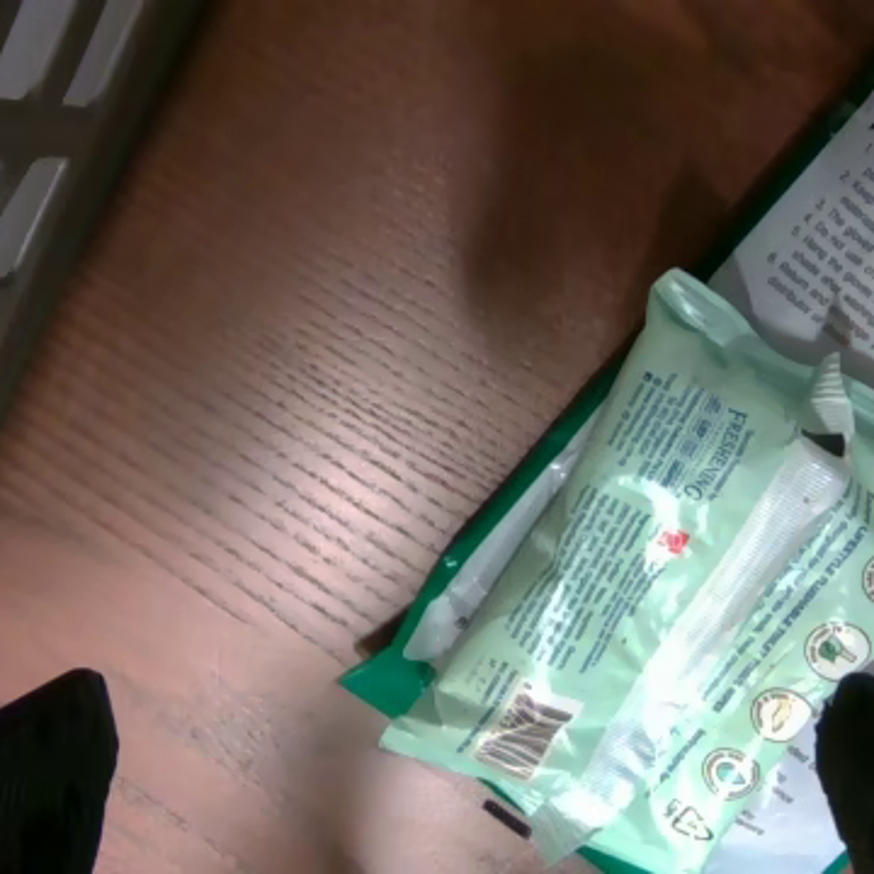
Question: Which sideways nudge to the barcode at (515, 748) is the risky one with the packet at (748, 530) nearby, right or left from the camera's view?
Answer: right

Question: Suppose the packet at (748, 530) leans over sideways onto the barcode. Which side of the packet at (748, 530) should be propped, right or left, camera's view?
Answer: left

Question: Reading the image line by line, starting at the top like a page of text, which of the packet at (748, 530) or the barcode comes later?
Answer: the barcode

